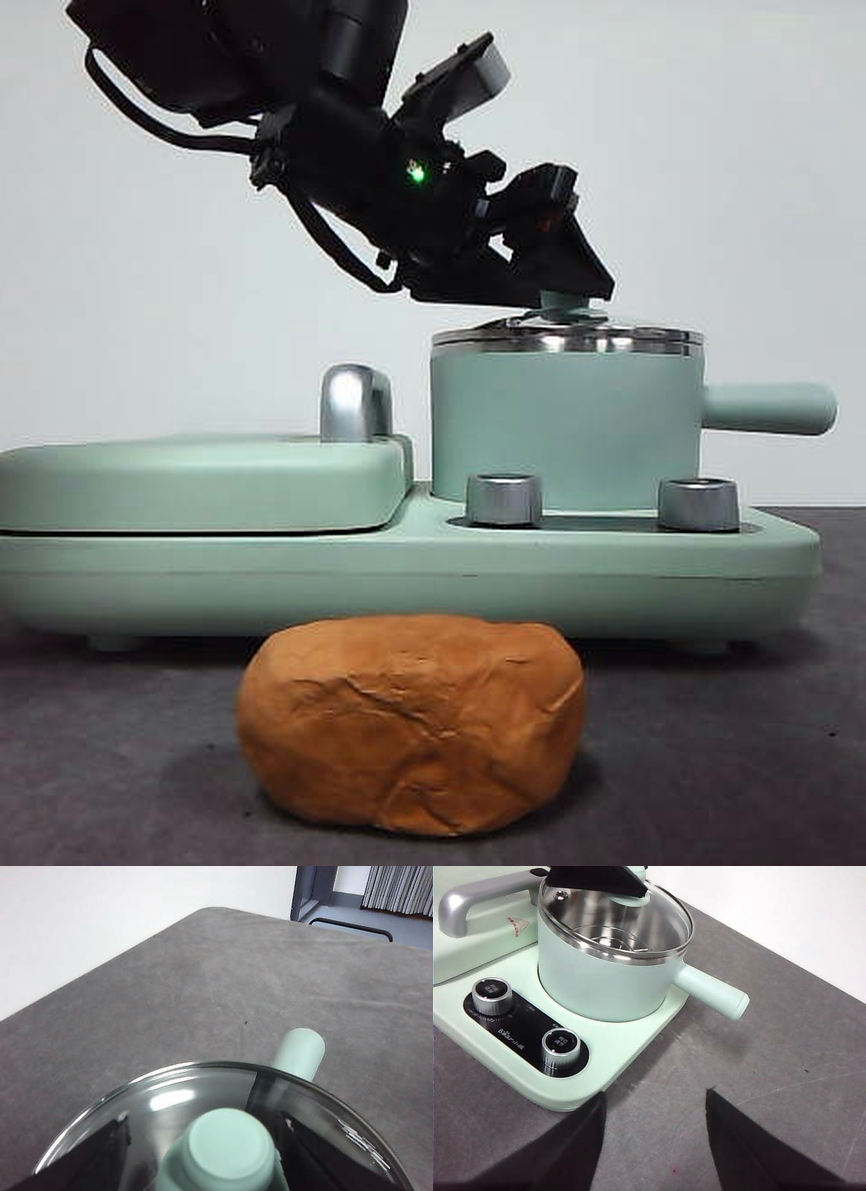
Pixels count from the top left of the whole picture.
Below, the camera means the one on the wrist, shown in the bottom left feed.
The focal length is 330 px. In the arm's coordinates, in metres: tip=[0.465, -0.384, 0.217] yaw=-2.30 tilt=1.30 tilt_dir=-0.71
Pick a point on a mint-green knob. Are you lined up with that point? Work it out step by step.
Mint-green knob: pixel (228, 1149)
Spot straight below the gripper: (205, 1123)
Error right in the image ≈ 0.008 m
Error up in the image ≈ -0.012 m
Image right, in the arm's axes = (cos(yaw), sin(yaw)) = (cos(-2.30), sin(-2.30)) = (-0.666, -0.746)
Image up, in the arm's axes = (-sin(yaw), cos(yaw)) = (0.746, -0.666)
Move = error right × image right + error up × image up = 0.008 × (-0.666, -0.746) + (-0.012) × (0.746, -0.666) = (-0.014, 0.002) m
Goal = tip + move = (0.465, -0.384) + (-0.014, 0.002) = (0.451, -0.382) m
Length of the move = √((-0.014)² + 0.002²) = 0.014 m
Lined up (within 0.02 m)? 0.014 < 0.02, so yes
